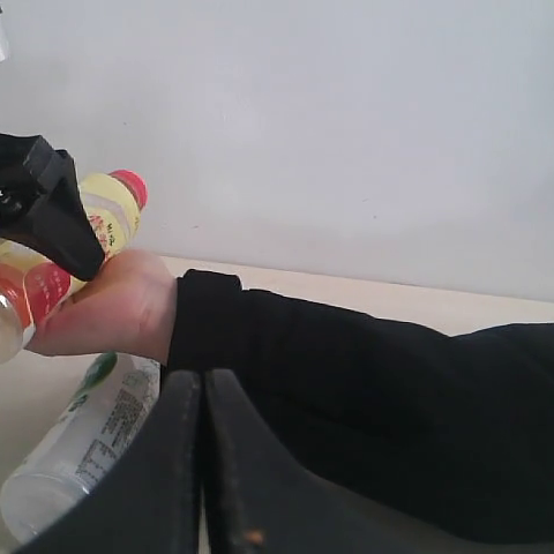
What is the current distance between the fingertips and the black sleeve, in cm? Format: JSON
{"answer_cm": 22.4}
